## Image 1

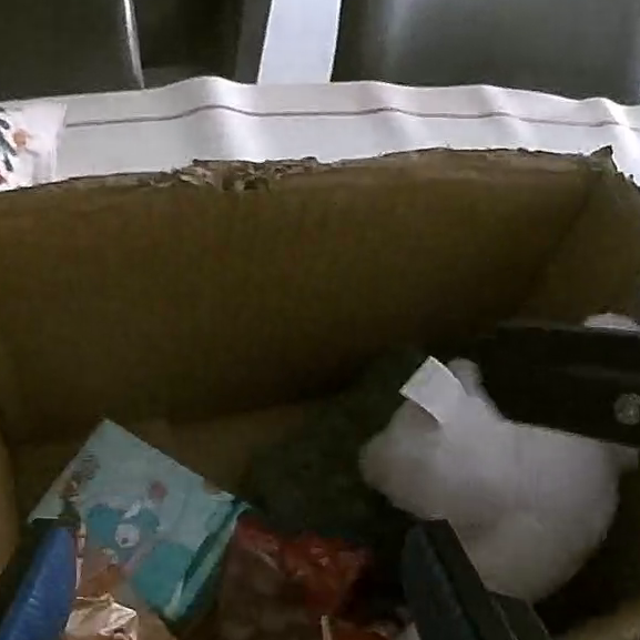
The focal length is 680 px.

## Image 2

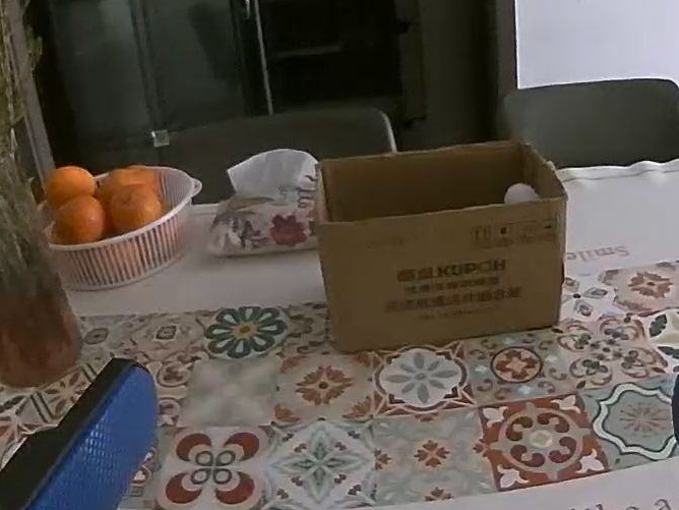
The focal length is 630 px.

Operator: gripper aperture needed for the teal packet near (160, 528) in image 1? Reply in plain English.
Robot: Close to 44 millimetres.
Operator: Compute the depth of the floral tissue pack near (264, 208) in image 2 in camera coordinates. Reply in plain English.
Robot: Around 804 millimetres.
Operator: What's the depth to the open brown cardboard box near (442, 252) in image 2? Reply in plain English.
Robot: That's 573 millimetres.
